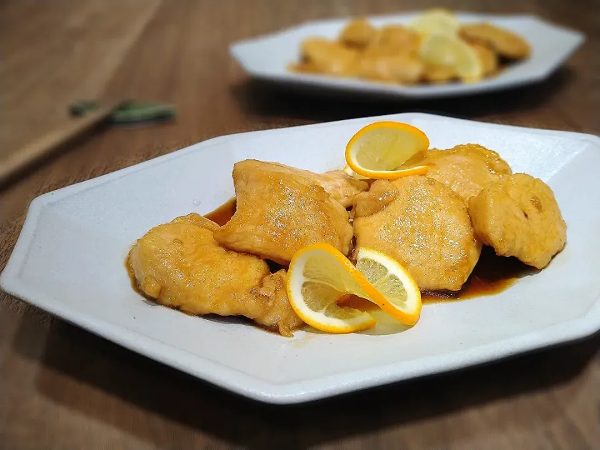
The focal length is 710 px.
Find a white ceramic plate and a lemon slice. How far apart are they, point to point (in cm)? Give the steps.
White ceramic plate: pixel (522, 72), depth ≈ 53.8 cm
Lemon slice: pixel (344, 279), depth ≈ 31.3 cm
Difference across the image ≈ 20.5 cm
Depth difference = 53.8 − 31.3 = 22.5 cm
Straight-line distance = √(difference across the image² + depth difference²) = √(20.5² + 22.5²) = 30.4 cm
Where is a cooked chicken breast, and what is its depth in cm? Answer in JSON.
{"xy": [209, 275], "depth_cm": 32.4}
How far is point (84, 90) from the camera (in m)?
0.62
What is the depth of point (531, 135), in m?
0.40
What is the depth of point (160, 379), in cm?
30.4
